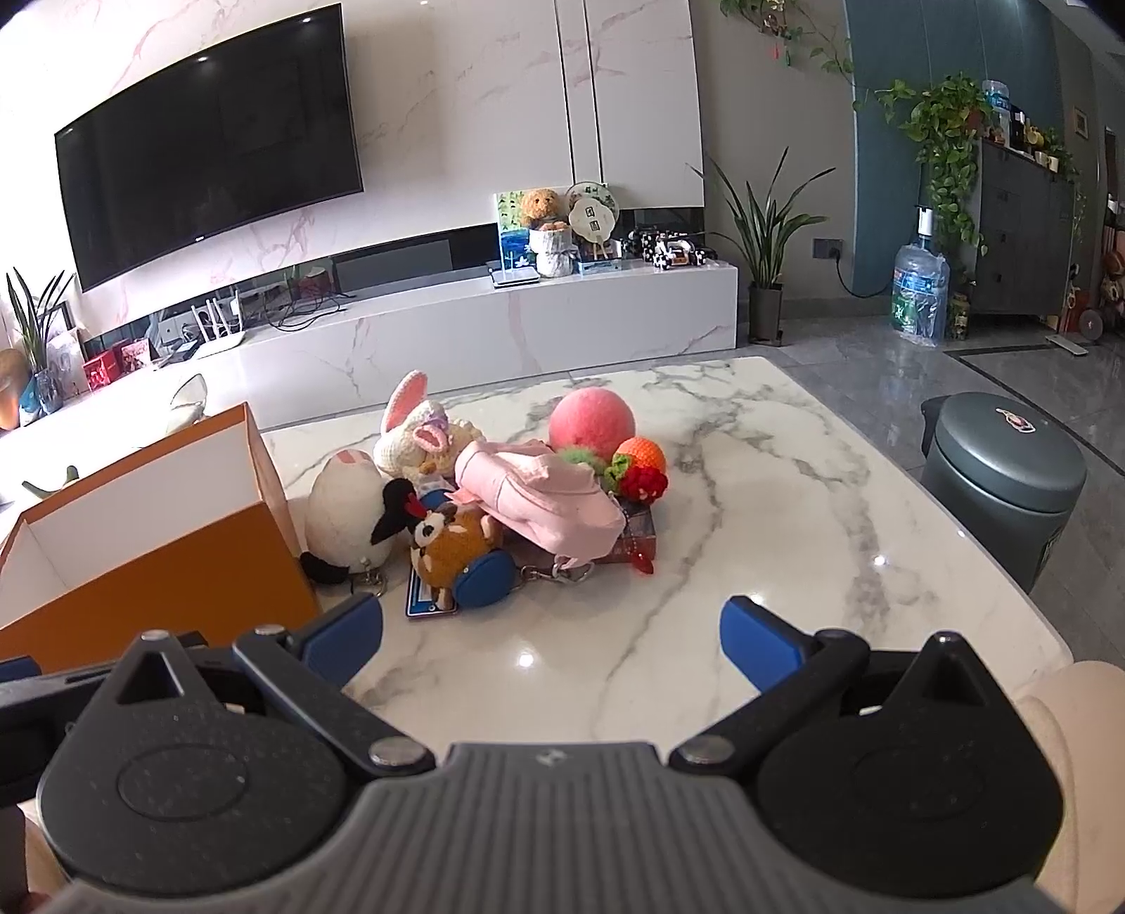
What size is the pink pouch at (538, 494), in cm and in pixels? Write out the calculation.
Physical span: about 12.3 cm
Edges: (464, 449), (616, 541)
Apparent span = sqrt((616 - 464)^2 + (541 - 449)^2) = 178 px
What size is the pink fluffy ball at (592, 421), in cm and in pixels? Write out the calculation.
Physical span: about 7.4 cm
Edges: (552, 412), (635, 431)
Apparent span = sqrt((635 - 552)^2 + (431 - 412)^2) = 85 px
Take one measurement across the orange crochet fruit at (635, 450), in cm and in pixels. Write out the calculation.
Physical span: about 3.6 cm
Edges: (619, 446), (665, 458)
Apparent span = sqrt((665 - 619)^2 + (458 - 446)^2) = 48 px
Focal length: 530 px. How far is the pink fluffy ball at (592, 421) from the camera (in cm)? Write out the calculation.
Distance from the camera = focal length * physical span / apparent span = 530 * 7.4 / 85 = 46.1 cm
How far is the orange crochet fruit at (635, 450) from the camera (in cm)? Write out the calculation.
Distance from the camera = focal length * physical span / apparent span = 530 * 3.6 / 48 = 39.8 cm
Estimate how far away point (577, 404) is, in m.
0.45
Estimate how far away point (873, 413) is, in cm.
133.2
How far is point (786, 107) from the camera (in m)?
1.54
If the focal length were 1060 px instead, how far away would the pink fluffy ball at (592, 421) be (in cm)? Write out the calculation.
Distance from the camera = focal length * physical span / apparent span = 1060 * 7.4 / 85 = 92.3 cm
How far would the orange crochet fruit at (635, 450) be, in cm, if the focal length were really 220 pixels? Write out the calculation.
Distance from the camera = focal length * physical span / apparent span = 220 * 3.6 / 48 = 16.5 cm
